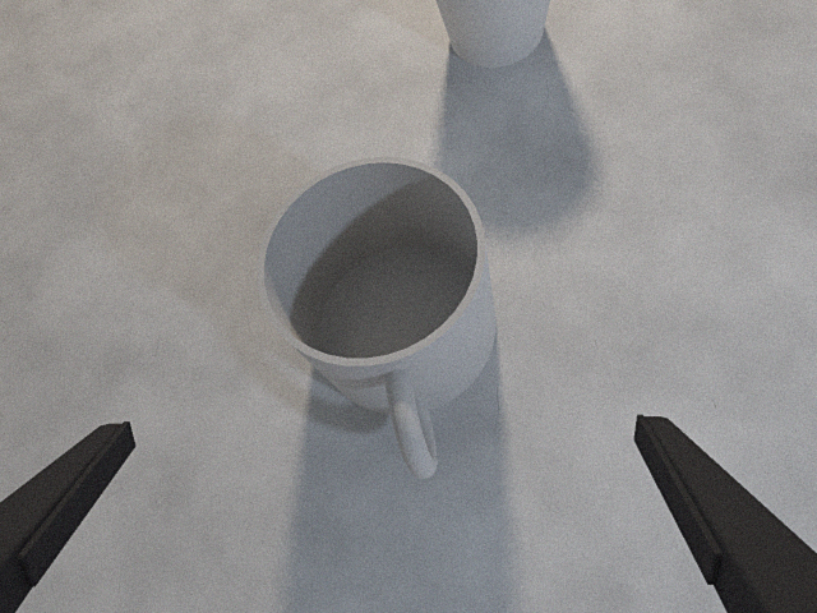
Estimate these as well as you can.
required lateral move for the spot at <286, 266>: Left
fingertip offset to the spot at <460, 604>: Right 2 centimetres, then down 15 centimetres, then forward 9 centimetres
fingertips to the mug at <383, 290> along approach axis: 20 centimetres
depth reading for the spot at <286, 266>: 27 centimetres
the spot at <179, 249> along-axis offset from the gripper tips: 24 centimetres
L/R offset from the fingertips to the spot at <179, 249>: Left 13 centimetres
